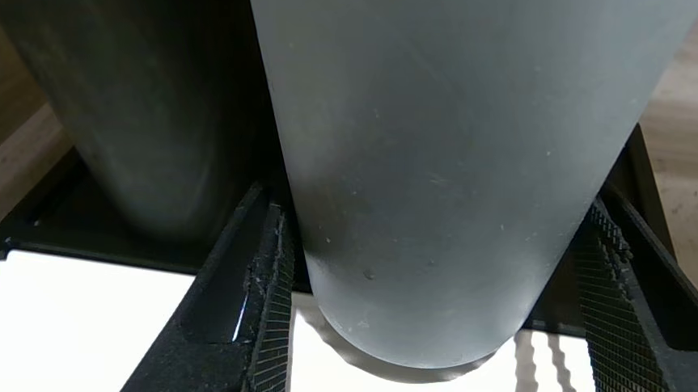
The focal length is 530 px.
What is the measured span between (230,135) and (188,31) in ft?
0.105

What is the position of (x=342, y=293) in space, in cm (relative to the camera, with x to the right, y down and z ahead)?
(-0.1, 2.1, 11.0)

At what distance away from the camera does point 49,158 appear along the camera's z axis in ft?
0.792

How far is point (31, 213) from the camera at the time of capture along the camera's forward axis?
17.7 centimetres

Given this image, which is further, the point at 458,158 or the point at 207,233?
the point at 207,233

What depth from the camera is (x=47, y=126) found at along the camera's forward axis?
25.3 centimetres

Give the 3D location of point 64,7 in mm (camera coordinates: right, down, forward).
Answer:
(-57, -38, 110)

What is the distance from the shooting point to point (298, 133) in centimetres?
8.5

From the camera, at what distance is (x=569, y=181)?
0.082 meters

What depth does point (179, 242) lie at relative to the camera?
6.45 inches

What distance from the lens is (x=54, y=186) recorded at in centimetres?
18.5

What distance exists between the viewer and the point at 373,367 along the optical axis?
0.435ft

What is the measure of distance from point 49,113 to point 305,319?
0.188 metres

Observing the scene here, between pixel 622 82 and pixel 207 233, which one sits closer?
pixel 622 82

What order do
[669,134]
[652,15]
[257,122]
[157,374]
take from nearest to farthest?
[652,15] < [157,374] < [257,122] < [669,134]

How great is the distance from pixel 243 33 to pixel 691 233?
22.0 cm

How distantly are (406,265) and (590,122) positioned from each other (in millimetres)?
40

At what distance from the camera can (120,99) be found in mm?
126

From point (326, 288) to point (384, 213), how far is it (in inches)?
1.39

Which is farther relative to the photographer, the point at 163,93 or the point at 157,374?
the point at 163,93

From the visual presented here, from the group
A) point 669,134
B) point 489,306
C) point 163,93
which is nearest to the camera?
point 489,306

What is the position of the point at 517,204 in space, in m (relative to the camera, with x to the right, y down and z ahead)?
(0.027, 0.001, 0.081)
